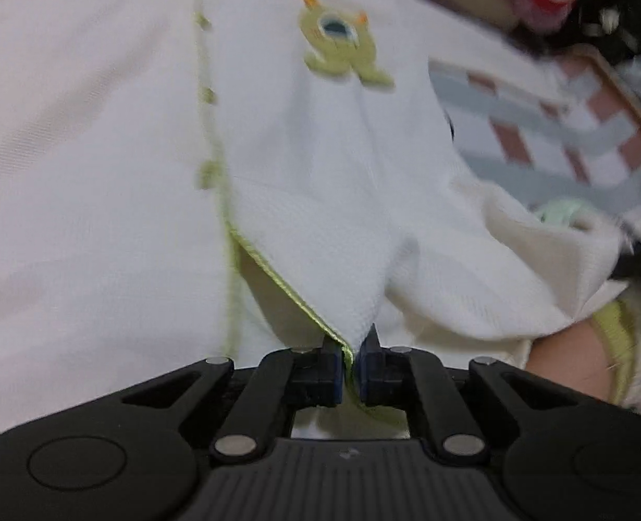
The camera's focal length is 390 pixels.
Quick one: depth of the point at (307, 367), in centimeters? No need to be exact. 11 cm or so.
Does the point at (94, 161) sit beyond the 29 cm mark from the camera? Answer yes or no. No
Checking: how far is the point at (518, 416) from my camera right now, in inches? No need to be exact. About 3 in.
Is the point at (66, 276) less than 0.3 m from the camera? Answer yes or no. Yes
